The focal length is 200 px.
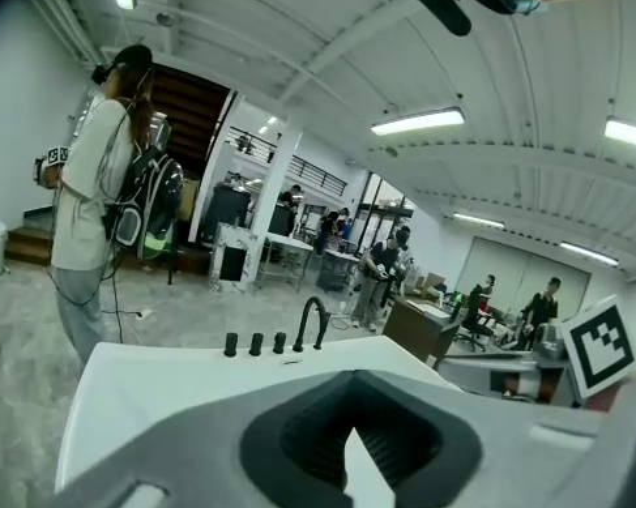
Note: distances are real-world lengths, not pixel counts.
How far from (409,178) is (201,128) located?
4.248 m

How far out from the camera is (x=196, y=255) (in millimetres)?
2632

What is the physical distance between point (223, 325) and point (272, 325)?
513mm

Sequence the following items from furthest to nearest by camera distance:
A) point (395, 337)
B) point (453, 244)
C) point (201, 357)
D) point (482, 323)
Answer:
point (453, 244) > point (482, 323) > point (395, 337) > point (201, 357)

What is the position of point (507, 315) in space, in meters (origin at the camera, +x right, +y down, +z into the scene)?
(4.908, 1.523, 3.534)

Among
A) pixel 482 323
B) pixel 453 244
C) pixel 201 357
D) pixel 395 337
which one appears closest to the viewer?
pixel 201 357

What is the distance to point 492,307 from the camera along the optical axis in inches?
152.89

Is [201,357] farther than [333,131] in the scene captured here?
No

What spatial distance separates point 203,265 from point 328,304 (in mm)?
1977

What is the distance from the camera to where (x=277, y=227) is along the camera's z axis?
3.466 metres

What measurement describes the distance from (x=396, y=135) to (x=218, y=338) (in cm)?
348.0

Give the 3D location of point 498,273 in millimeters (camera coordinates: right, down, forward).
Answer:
(4740, 410, 3883)

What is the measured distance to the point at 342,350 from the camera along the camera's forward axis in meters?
0.953

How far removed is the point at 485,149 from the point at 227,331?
11.721 feet

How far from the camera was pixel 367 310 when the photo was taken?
268.3 cm

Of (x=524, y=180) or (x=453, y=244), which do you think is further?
(x=453, y=244)

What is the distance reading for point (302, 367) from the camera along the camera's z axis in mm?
781

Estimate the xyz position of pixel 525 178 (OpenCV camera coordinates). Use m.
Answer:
(2.888, -1.227, 1.827)

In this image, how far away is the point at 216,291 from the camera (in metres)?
2.388

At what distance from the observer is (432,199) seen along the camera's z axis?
4.450 metres

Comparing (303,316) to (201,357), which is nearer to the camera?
(201,357)

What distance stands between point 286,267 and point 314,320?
1.377 meters

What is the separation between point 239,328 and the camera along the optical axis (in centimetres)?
185.0
